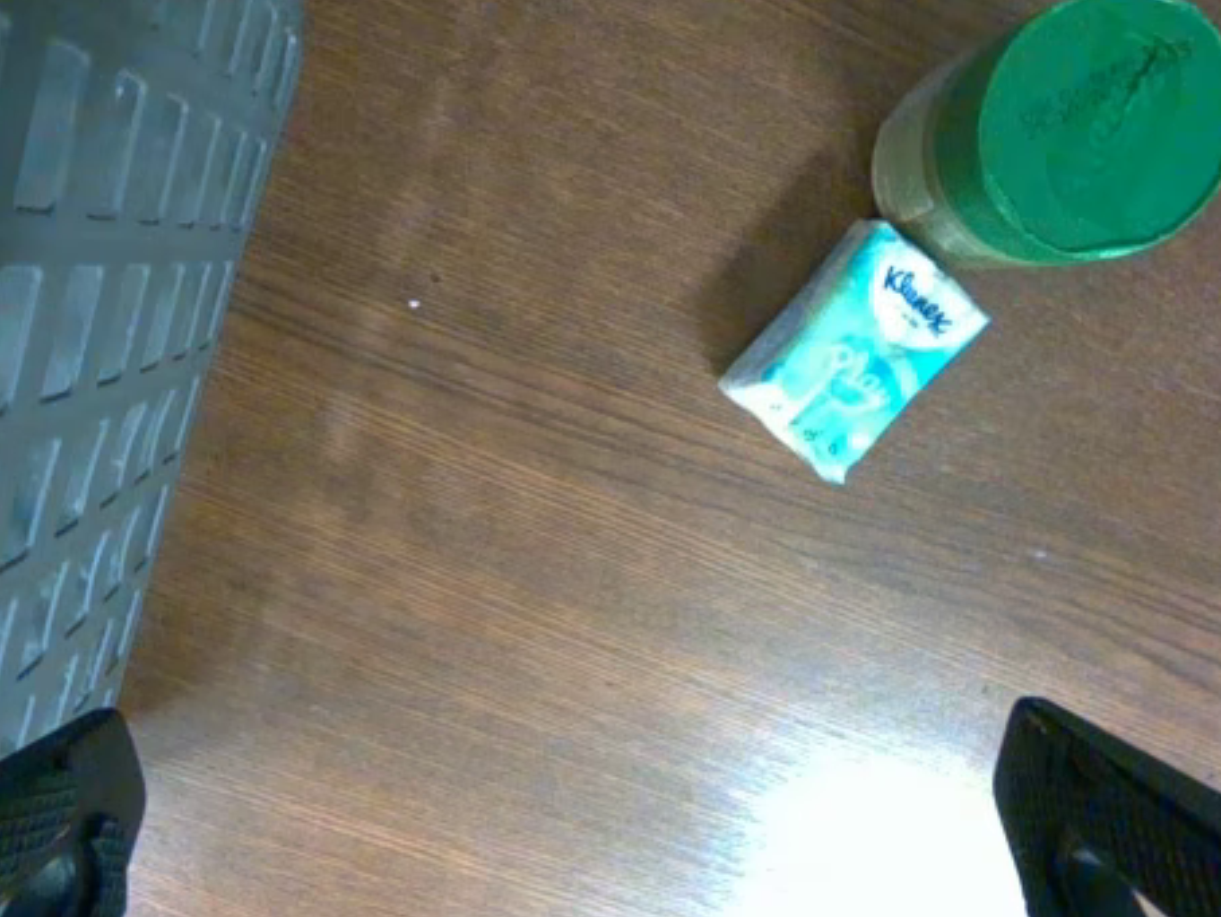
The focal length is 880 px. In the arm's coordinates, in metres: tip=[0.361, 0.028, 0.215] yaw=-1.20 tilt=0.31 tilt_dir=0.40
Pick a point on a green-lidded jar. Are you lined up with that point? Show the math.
Green-lidded jar: pixel (1052, 157)
Going straight down, the gripper lands at: (575, 446)
Error right in the image ≈ 0.119 m
Error up in the image ≈ 0.088 m
Image right, in the arm's axes = (cos(yaw), sin(yaw)) = (cos(-1.20), sin(-1.20)) = (0.362, -0.932)
Image up, in the arm's axes = (-sin(yaw), cos(yaw)) = (0.932, 0.362)
Move = error right × image right + error up × image up = 0.119 × (0.362, -0.932) + 0.088 × (0.932, 0.362) = (0.125, -0.079) m
Target = tip + move = (0.361, 0.028) + (0.125, -0.079) = (0.486, -0.051) m
Length of the move = √(0.125² + (-0.079)²) = 0.148 m
Lined up (within 0.02 m)? 0.148 ≥ 0.02, so no
